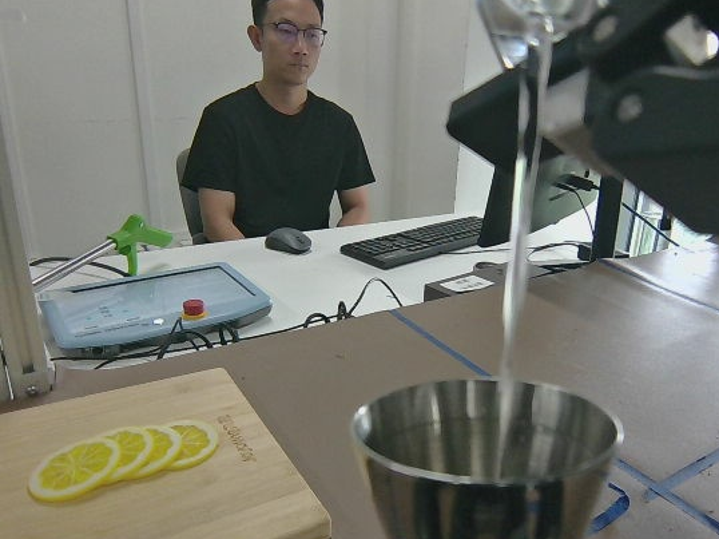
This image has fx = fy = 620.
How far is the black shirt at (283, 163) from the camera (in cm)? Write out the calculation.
True size ≈ 40.2 cm
Opposite edges: (211, 103), (329, 201)
Size in pixels = √((329 − 211)² + (201 − 103)²) = 153 px
Depth = focal length × true size / size in pixels = 620 × 40.2 / 153 = 162.9 cm
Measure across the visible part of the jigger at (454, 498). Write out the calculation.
True size ≈ 7.1 cm
Opposite edges: (373, 498), (596, 498)
Size in pixels = 596 − 373 = 223 px
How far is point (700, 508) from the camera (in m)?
0.465
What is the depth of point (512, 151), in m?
0.198
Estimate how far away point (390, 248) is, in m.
1.313
